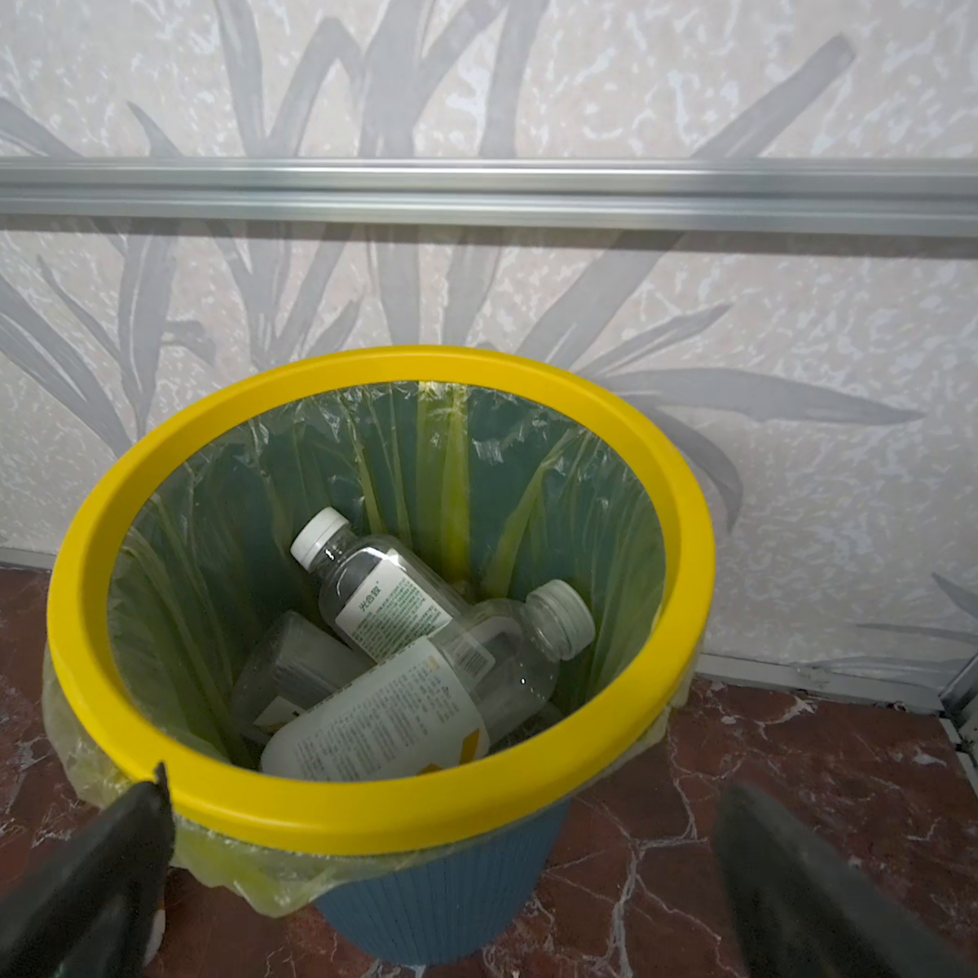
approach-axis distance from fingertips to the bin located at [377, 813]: 3 centimetres
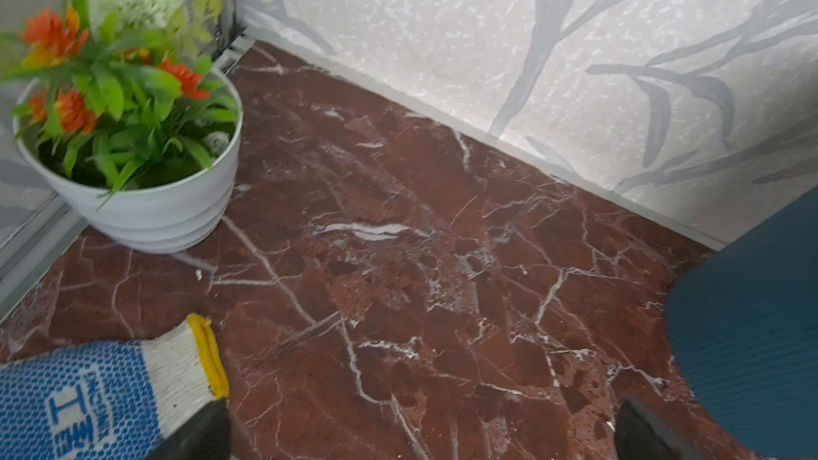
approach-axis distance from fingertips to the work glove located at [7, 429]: 11 centimetres
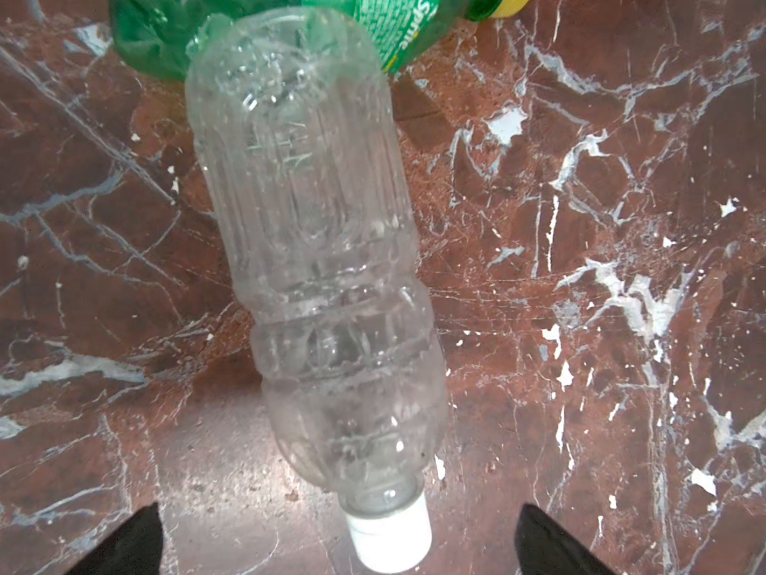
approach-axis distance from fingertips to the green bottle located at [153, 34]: 7 centimetres
